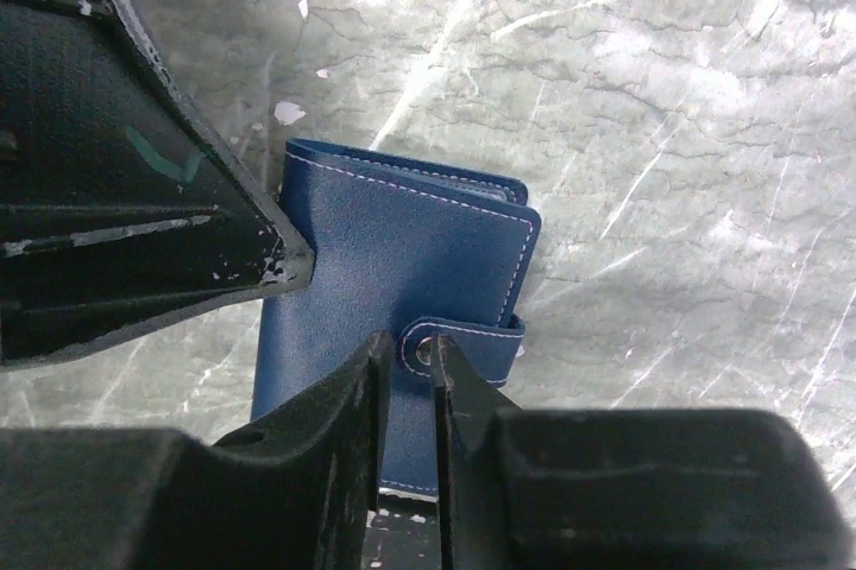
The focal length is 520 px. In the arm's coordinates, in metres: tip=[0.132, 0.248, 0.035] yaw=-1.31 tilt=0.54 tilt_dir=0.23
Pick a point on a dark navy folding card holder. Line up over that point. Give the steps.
Dark navy folding card holder: pixel (419, 228)
Where the gripper would land: (410, 337)
Offset right in the image ~ 0.002 m
Offset up in the image ~ 0.032 m
Image right, in the arm's axes = (cos(yaw), sin(yaw)) = (cos(-1.31), sin(-1.31)) = (0.258, -0.966)
Image up, in the arm's axes = (-sin(yaw), cos(yaw)) = (0.966, 0.258)
Move = offset right * image right + offset up * image up = 0.002 * (0.258, -0.966) + 0.032 * (0.966, 0.258) = (0.031, 0.006) m
New position = tip + move = (0.132, 0.248) + (0.031, 0.006) = (0.163, 0.254) m
Distance to move = sqrt(0.031**2 + 0.006**2) = 0.032 m
Lined up to begin with (within 0.02 m)? 0.032 >= 0.02, so no
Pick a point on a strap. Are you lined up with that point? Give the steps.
Strap: pixel (489, 343)
Where the gripper would land: (410, 337)
Offset right in the image ~ 0.024 m
Offset up in the image ~ -0.004 m
Image right, in the arm's axes = (cos(yaw), sin(yaw)) = (cos(-1.31), sin(-1.31)) = (0.258, -0.966)
Image up, in the arm's axes = (-sin(yaw), cos(yaw)) = (0.966, 0.258)
Move = offset right * image right + offset up * image up = 0.024 * (0.258, -0.966) + (-0.004) * (0.966, 0.258) = (0.002, -0.024) m
New position = tip + move = (0.132, 0.248) + (0.002, -0.024) = (0.134, 0.224) m
Distance to move = sqrt(0.002**2 + (-0.024)**2) = 0.024 m
Lined up (within 0.02 m)? 0.024 >= 0.02, so no
